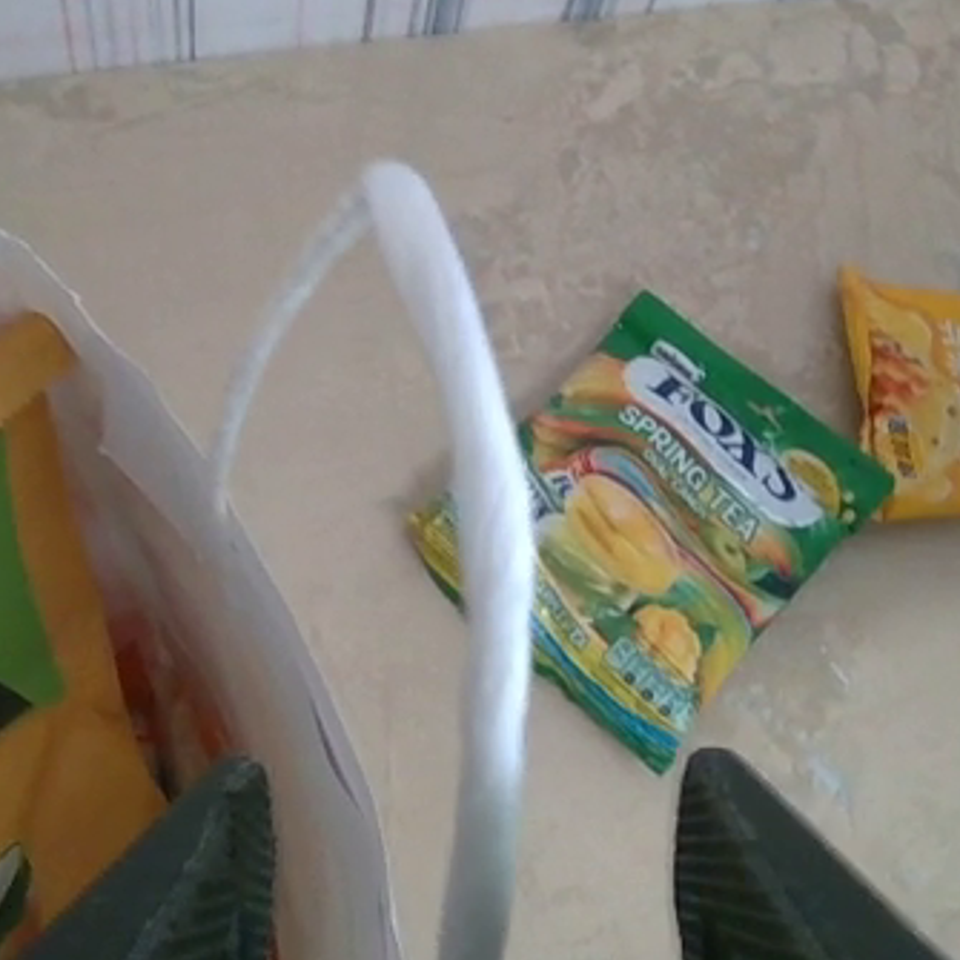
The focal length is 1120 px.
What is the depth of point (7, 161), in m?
0.49
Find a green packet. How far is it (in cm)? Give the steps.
Location: (694, 497)
Edges: (528, 422), (768, 617)
Size in pixels = √((768 - 528)² + (617 - 422)²) = 309 px
Actual size ≈ 12.0 cm
Depth = focal length × actual size / size in pixels = 1120 × 12.0 / 309 = 43.5 cm
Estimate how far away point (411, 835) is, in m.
0.39
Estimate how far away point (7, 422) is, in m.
0.19
